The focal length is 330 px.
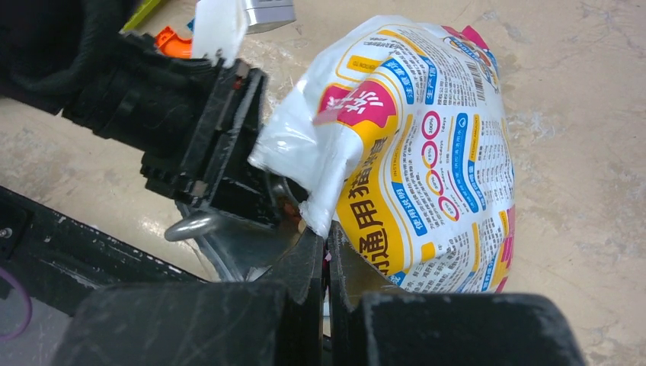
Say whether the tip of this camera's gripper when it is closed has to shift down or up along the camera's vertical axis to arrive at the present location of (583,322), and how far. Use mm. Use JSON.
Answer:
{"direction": "down", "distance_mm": 136}

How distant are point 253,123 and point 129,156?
0.295 m

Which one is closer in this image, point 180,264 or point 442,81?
point 442,81

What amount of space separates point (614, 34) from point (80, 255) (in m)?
0.738

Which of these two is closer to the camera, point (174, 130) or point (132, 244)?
point (174, 130)

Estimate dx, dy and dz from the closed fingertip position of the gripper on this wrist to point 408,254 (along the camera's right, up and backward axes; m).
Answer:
(0.044, -0.009, -0.026)

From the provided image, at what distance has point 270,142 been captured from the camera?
177 millimetres

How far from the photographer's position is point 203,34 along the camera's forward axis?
227 millimetres

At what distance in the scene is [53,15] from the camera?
121mm

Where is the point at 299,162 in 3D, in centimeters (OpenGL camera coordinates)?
(-1.5, 1.2, -16.0)

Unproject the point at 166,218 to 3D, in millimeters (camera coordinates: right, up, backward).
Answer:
(-211, -40, -427)

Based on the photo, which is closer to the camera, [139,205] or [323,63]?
[323,63]

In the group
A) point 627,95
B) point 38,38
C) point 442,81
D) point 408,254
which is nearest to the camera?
point 38,38

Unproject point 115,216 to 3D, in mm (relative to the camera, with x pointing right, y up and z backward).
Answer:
(-281, -39, -431)

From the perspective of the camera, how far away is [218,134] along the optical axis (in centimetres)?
20.7

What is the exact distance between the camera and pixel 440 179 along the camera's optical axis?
0.196 metres

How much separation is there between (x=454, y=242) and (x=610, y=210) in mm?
341

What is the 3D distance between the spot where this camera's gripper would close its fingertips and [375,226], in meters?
0.034

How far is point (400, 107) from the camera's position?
0.539ft

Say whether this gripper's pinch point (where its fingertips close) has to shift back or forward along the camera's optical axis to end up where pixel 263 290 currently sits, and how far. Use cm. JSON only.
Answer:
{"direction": "back", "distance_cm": 11.3}

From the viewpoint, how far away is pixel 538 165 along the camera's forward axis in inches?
15.98

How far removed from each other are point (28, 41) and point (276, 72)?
319mm

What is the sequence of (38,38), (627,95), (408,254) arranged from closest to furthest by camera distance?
(38,38) < (408,254) < (627,95)

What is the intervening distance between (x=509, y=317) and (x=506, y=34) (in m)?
0.484

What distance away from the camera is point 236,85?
20.9 cm

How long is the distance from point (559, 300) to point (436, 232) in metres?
0.325

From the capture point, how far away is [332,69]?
0.184m
